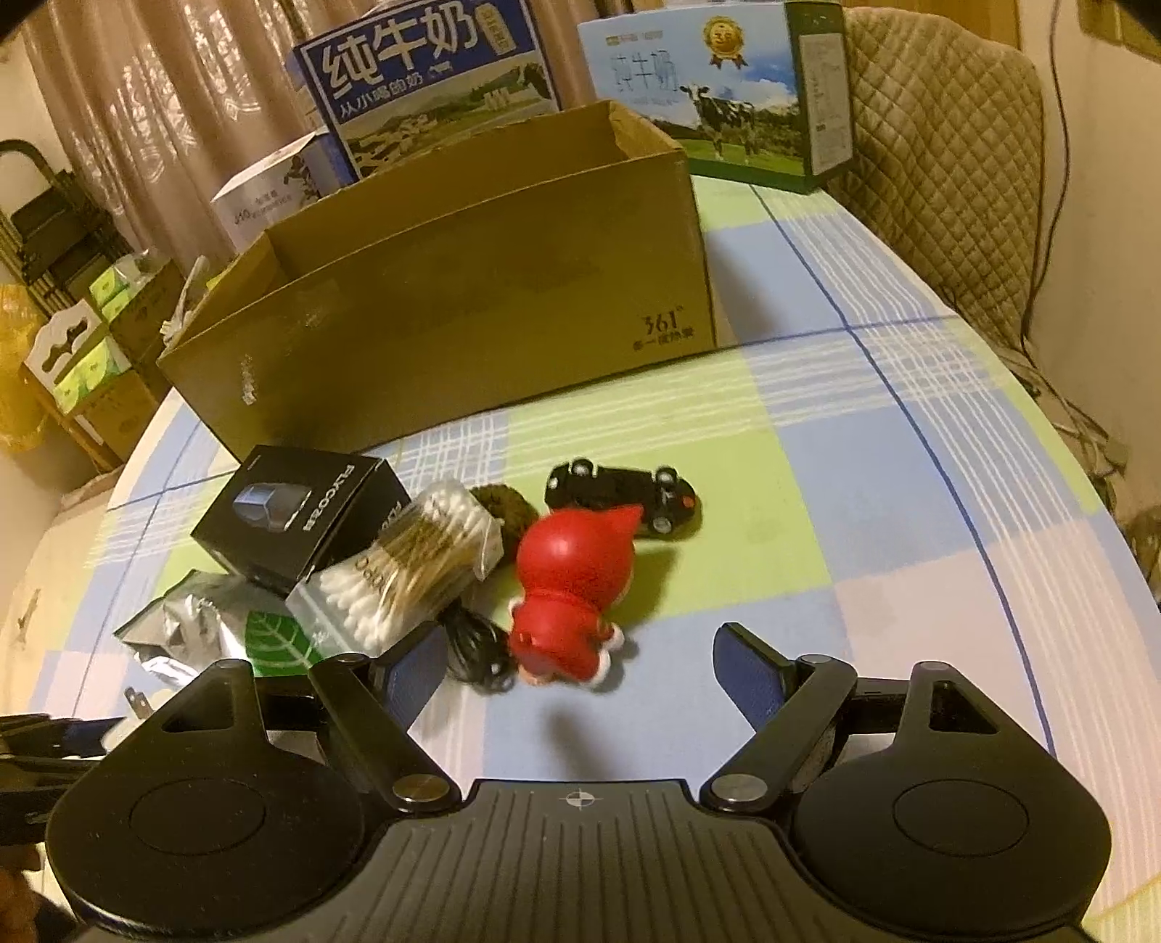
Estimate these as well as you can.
The left gripper takes the red cat-eared figurine and the right gripper takes the cardboard box at (534, 257), both held across their width. Which gripper is opened further, right arm or left arm?
A. right arm
B. left arm
Answer:
A. right arm
If a lidar swept both from the same distance, which of the cardboard box at (534, 257) or the red cat-eared figurine would it hit with more beams?
A. the cardboard box
B. the red cat-eared figurine
Answer:
A. the cardboard box
To slide the black product box at (292, 512) toward the centre of the photo, which side of it should I push, left or right?
A. left
B. right
Answer:
A. left
